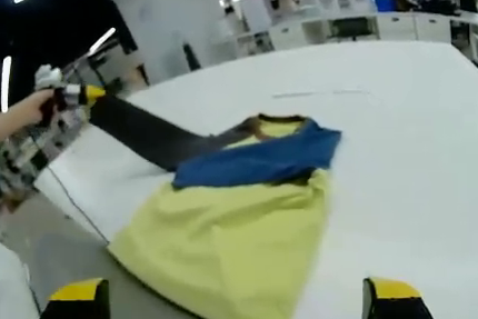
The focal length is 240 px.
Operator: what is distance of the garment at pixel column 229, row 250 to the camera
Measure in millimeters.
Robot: 319 mm.
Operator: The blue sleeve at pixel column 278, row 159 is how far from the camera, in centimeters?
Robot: 42.1 cm.
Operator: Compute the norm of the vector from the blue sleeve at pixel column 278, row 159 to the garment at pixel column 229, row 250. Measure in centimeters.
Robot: 19.0 cm.
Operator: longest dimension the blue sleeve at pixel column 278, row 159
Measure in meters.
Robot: 0.334 m.
